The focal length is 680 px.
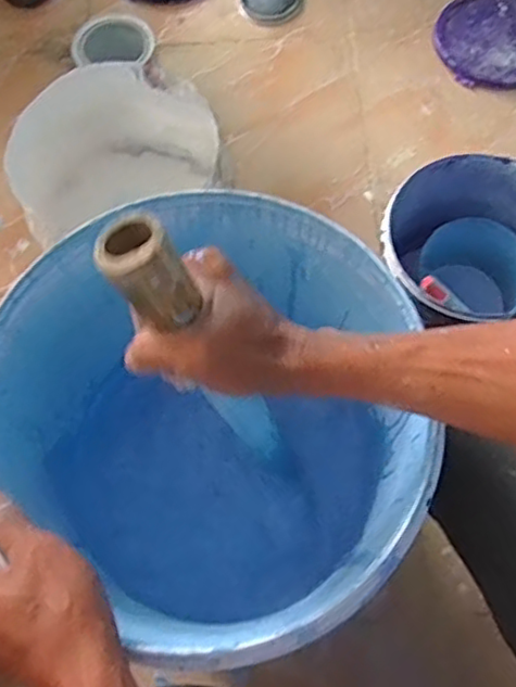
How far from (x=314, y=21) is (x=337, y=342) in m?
0.791

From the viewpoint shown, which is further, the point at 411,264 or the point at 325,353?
the point at 411,264

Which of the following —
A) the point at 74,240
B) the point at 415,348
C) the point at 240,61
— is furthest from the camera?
the point at 240,61

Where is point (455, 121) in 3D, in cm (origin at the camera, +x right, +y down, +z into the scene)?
(27.7, -31.2, 92.9)

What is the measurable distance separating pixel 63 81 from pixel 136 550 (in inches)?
21.71

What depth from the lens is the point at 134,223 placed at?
32.7 centimetres

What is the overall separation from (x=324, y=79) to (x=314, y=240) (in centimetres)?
56.5

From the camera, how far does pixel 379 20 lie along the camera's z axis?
1.008 meters

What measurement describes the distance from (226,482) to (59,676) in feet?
1.123

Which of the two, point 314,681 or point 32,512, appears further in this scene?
point 314,681

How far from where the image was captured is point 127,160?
2.941ft

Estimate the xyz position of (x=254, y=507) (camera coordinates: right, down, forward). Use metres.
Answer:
(-0.003, 0.162, 0.680)

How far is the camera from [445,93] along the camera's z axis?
0.947 metres

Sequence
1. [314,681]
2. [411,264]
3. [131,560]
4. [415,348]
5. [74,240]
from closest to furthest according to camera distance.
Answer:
1. [415,348]
2. [74,240]
3. [131,560]
4. [411,264]
5. [314,681]

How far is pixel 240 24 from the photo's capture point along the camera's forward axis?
1.009 m

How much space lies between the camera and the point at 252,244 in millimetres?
533

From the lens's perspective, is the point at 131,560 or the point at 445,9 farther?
the point at 445,9

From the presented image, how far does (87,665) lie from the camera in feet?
1.143

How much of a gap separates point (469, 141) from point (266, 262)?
0.503m

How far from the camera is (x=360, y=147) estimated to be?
92.5cm

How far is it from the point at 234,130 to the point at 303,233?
19.85 inches

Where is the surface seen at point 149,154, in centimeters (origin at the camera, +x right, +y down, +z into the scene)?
(-14.6, -25.5, 90.1)

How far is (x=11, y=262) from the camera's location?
0.881 m
